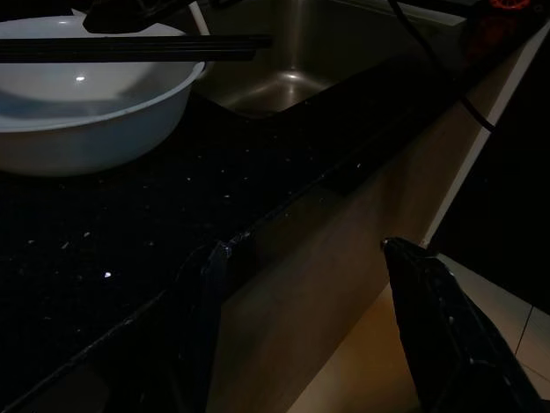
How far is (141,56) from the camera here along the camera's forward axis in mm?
191

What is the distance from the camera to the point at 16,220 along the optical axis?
0.16m

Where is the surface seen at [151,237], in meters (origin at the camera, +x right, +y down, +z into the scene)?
(-0.055, 0.014, 0.157)

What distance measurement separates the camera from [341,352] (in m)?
0.92

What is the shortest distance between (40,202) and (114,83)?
123 millimetres

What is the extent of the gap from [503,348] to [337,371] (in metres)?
0.92

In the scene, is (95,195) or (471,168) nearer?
(95,195)

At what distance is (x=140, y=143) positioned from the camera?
191 mm

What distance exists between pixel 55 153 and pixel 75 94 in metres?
0.10

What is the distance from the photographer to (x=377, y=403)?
0.84 meters

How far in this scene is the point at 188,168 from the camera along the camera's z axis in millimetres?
196

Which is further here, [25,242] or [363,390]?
[363,390]

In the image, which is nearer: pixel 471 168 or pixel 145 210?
pixel 145 210

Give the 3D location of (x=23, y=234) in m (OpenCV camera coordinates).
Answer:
(-0.110, 0.012, 0.152)

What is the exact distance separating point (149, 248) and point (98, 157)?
0.06 m

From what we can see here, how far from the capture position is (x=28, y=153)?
16.9 centimetres

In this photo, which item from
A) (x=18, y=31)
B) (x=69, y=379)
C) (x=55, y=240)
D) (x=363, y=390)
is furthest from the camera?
(x=363, y=390)

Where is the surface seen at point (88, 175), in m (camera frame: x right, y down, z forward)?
(-0.099, -0.016, 0.185)

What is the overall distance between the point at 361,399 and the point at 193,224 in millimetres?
855

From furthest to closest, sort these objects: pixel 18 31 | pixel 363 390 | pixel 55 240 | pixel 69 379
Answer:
1. pixel 363 390
2. pixel 18 31
3. pixel 55 240
4. pixel 69 379

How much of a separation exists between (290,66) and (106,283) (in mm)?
651

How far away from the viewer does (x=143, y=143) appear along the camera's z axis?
0.19 meters

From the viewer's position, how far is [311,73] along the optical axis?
2.278ft
